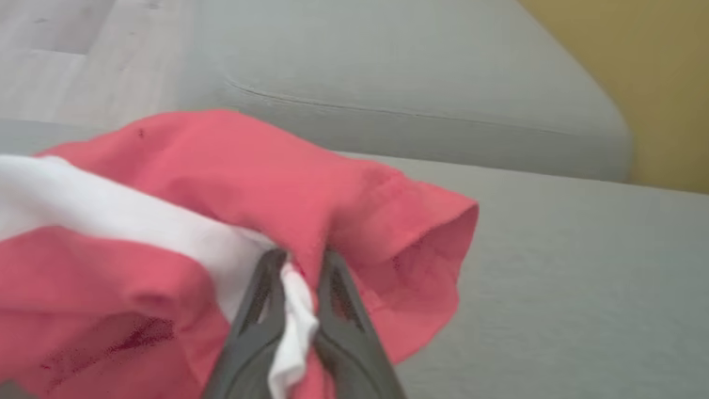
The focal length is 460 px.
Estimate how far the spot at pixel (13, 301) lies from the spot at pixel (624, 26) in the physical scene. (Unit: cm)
around 81.1 centimeters
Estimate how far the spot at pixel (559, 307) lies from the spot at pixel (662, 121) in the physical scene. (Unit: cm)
around 48.3 centimeters
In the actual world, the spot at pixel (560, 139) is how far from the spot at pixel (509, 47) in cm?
around 14.7 centimeters
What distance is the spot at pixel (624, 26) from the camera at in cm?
around 71.0 centimeters
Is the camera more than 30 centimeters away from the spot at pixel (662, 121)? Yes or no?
yes
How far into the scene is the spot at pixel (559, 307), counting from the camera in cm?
around 28.0 centimeters
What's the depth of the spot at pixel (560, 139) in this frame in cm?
around 56.9 centimeters
